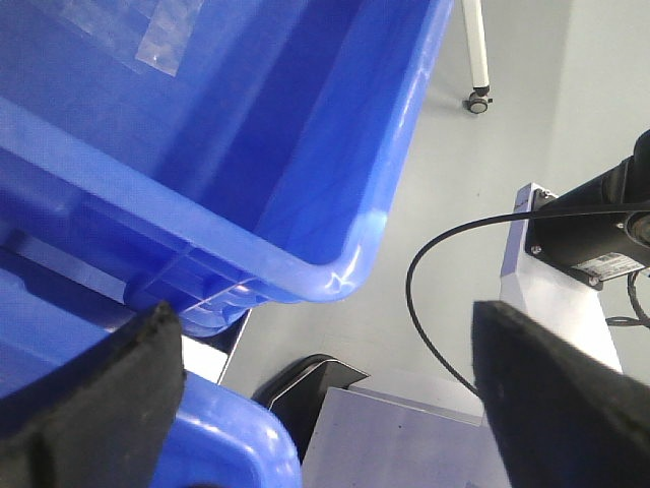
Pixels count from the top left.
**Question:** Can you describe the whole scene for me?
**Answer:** Blue plastic bins fill the left side of the view, and the upper one has a pale patch on its inside. To the right is a smooth grey floor with a white leg on a caster, a black device on a pale metal part and a looping black cable. Two dark, blurry shapes, likely the gripper's fingers, reach in from the bottom corners.

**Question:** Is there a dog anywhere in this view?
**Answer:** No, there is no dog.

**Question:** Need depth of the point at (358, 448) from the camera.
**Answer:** ~81.5 centimetres

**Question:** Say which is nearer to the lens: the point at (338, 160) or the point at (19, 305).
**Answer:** the point at (19, 305)

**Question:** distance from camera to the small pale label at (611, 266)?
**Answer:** ~47.1 centimetres

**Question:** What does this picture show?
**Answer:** It shows blue plastic bins seen from above at a tilted angle, with a grey floor, a black cable and some equipment to the right.

